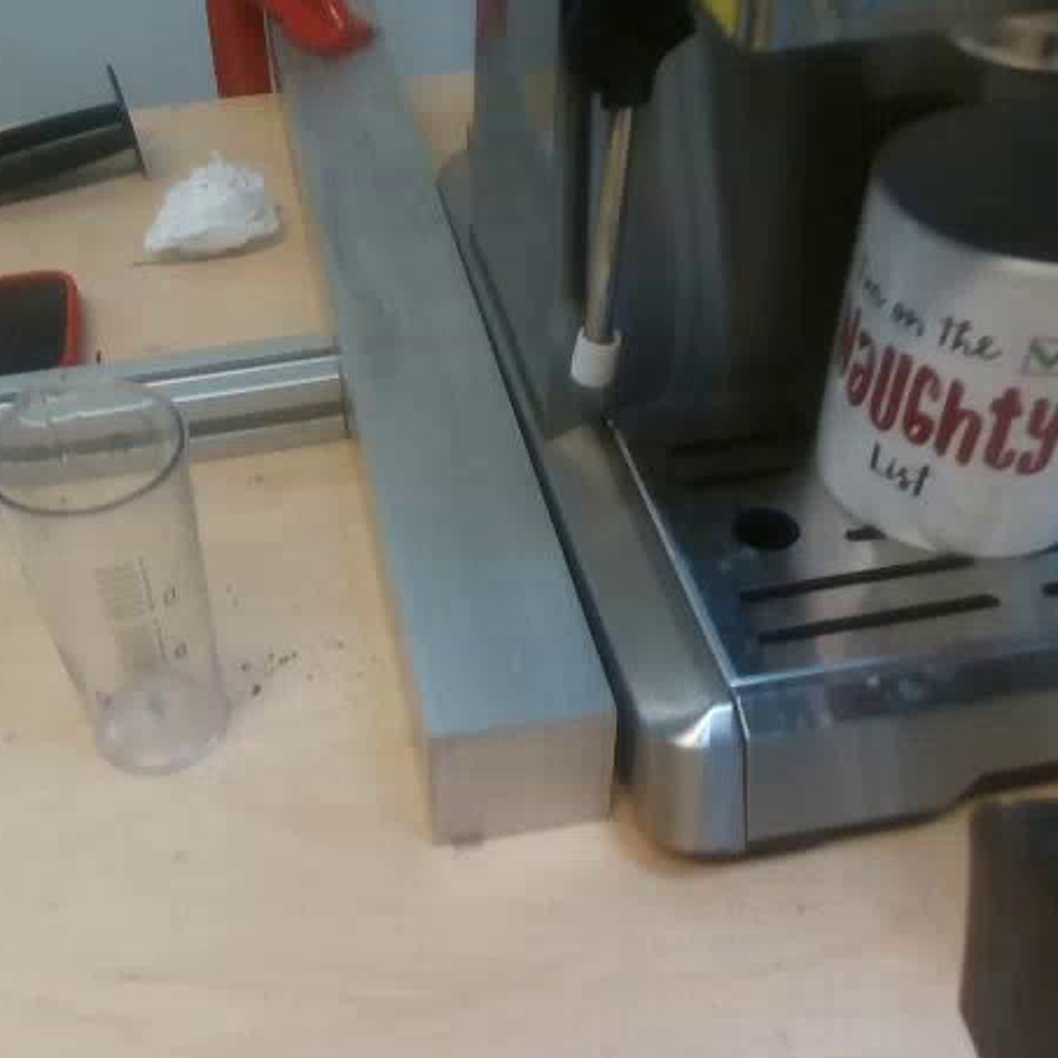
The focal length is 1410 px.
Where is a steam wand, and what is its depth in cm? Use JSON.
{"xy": [596, 258], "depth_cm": 39.2}
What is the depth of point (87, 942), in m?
0.380
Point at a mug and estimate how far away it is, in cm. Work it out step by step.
Pixel: (975, 351)
Edges: (970, 108), (970, 554)
Size in pixels = 554 - 108 = 446 px
Physical size ≈ 11.5 cm
Distance from the camera = focal length · physical size / size in pixels = 1410 · 11.5 / 446 = 36.4 cm
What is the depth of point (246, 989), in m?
0.368
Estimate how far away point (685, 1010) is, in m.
0.358
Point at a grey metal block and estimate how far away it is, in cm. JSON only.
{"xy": [449, 512], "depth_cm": 42.4}
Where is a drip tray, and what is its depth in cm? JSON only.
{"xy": [865, 631], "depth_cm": 37.7}
